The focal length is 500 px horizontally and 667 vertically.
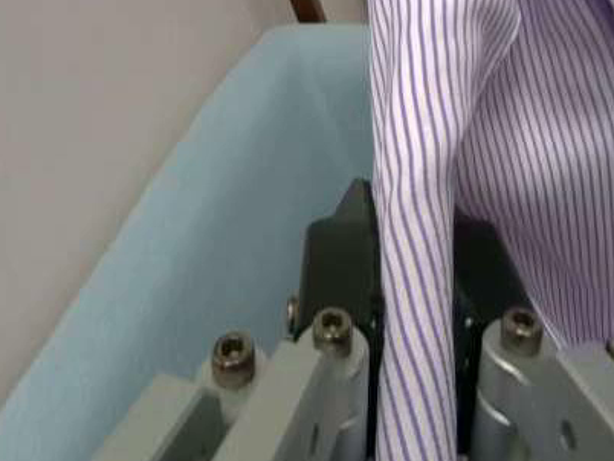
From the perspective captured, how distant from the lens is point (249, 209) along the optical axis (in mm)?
631

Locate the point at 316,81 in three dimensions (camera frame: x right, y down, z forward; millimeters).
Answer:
(16, -166, 737)

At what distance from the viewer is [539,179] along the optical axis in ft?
0.494

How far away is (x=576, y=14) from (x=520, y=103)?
26mm

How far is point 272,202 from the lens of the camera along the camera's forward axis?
662 millimetres

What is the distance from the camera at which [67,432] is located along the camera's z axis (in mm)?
456

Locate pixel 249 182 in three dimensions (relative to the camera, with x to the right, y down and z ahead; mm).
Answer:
(-72, -46, 640)

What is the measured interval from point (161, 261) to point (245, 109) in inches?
8.14

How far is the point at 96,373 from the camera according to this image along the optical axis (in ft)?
1.581

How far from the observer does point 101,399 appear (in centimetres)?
47.6

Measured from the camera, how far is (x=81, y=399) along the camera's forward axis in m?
0.469

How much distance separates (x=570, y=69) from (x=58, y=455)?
46.0 centimetres

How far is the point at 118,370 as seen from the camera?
490mm

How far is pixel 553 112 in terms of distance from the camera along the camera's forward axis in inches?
5.99

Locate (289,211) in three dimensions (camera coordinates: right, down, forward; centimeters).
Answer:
(-2.3, -2.0, 68.6)

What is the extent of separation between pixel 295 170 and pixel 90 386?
340mm

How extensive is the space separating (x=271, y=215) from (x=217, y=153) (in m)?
0.091
